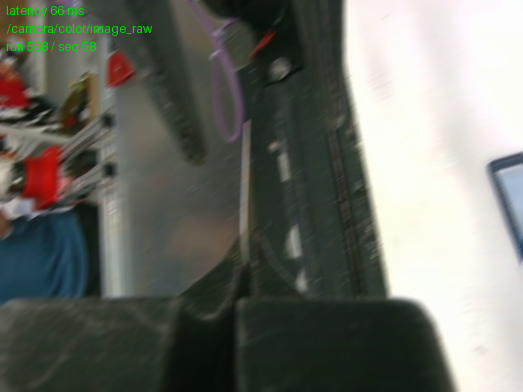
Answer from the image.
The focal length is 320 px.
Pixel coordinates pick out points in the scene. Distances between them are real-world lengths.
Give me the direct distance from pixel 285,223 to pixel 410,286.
About 15.9 cm
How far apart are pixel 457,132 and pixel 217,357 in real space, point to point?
About 30.8 cm
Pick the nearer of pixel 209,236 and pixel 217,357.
Pixel 217,357
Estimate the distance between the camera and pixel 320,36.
About 9.6 cm
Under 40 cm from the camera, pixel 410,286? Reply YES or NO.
YES
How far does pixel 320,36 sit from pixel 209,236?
About 42.2 cm
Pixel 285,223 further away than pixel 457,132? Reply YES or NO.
YES
